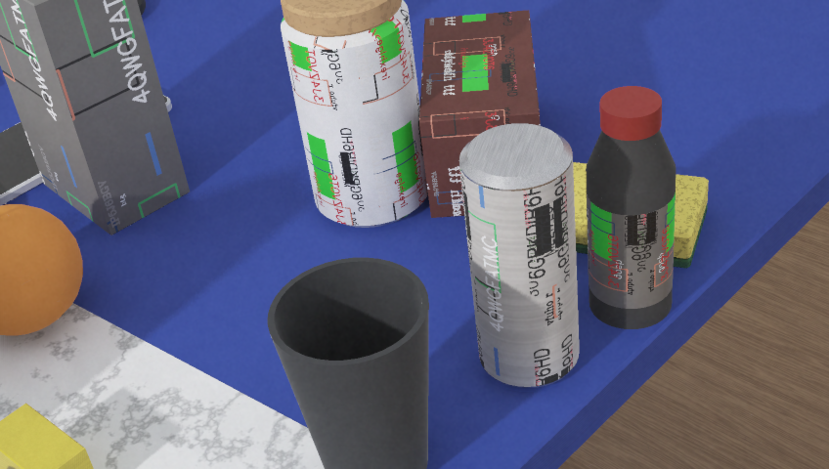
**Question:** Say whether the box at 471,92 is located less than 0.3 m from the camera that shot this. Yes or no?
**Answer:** No.

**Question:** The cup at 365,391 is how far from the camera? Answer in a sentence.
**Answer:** Seen from the camera, the cup at 365,391 lies at a depth of 0.505 m.

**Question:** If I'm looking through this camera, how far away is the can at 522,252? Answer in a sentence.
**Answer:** The depth of the can at 522,252 is 0.552 m.

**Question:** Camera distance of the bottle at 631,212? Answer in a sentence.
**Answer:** The bottle at 631,212 lies at roughly 0.590 m from the camera.

